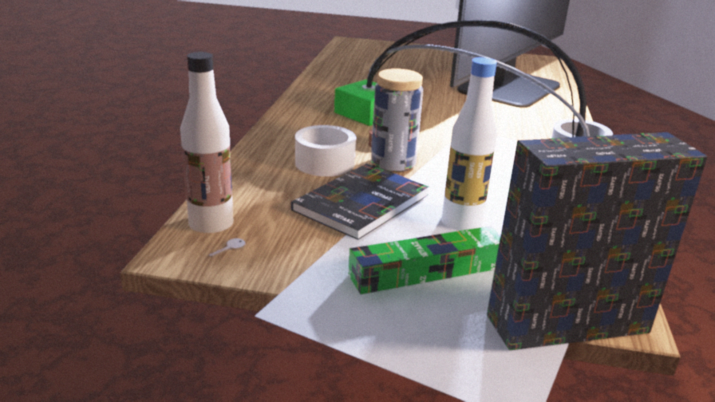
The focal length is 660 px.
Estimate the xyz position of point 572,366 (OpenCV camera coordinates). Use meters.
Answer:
(0.567, 0.436, 1.730)

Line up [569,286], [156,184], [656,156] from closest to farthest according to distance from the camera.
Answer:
[656,156]
[569,286]
[156,184]

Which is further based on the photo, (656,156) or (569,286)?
(569,286)

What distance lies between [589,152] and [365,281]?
11.31 inches

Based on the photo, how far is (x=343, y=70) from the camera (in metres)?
1.547

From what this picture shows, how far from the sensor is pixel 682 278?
2125 millimetres

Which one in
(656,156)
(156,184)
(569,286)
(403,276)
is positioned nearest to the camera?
(656,156)

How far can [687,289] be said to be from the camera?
2.074 m

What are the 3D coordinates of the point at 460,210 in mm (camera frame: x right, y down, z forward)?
(140, 12, 892)

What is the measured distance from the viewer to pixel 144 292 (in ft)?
2.602

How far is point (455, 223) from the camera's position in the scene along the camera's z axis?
90.5 cm

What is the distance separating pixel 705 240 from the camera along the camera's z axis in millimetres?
2352

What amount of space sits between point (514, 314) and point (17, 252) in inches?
73.95

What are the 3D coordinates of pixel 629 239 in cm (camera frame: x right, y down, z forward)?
(27.0, 3.8, 65.3)

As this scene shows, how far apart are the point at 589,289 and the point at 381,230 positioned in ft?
1.010

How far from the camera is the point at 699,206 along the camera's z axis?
101.96 inches

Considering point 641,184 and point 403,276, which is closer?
point 641,184

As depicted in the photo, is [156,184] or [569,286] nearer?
[569,286]

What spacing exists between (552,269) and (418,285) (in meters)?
0.186

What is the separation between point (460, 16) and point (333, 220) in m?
0.504

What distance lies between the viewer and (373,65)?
1.239m

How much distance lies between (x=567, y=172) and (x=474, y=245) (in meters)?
0.222

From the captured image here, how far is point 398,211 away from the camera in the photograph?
37.02 inches
